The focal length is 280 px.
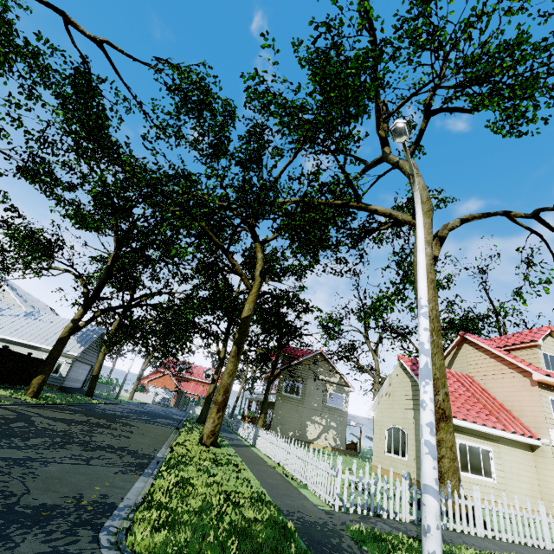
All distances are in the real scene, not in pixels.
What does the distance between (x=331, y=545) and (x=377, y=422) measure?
15.1 metres

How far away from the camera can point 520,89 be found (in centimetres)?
1284

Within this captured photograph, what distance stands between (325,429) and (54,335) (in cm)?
2840

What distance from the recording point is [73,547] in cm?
312

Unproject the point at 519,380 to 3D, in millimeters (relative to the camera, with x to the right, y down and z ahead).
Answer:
(13402, 5710, 15289)

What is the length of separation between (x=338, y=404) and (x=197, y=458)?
23935 millimetres

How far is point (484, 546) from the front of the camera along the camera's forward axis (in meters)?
6.59

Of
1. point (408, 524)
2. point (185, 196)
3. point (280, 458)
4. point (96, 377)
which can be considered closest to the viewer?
point (408, 524)

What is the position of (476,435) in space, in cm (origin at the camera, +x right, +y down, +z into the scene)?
(960, 764, 1333)

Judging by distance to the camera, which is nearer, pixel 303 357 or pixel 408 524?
pixel 408 524

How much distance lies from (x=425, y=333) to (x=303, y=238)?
1494 cm

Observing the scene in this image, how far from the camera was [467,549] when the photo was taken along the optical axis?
19.5 feet

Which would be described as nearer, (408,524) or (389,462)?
(408,524)

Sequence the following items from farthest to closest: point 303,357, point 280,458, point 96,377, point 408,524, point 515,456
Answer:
1. point 303,357
2. point 96,377
3. point 515,456
4. point 280,458
5. point 408,524

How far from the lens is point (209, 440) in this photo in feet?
41.7

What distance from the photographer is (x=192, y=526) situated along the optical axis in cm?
422

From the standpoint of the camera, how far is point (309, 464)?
8.91 metres

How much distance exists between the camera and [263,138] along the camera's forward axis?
17.0 metres

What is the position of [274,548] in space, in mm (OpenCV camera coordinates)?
(-31, 3846, 3926)

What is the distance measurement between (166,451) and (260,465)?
3545mm

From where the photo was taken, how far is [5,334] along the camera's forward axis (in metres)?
25.0

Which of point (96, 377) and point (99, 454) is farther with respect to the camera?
point (96, 377)

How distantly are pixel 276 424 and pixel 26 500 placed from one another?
1035 inches
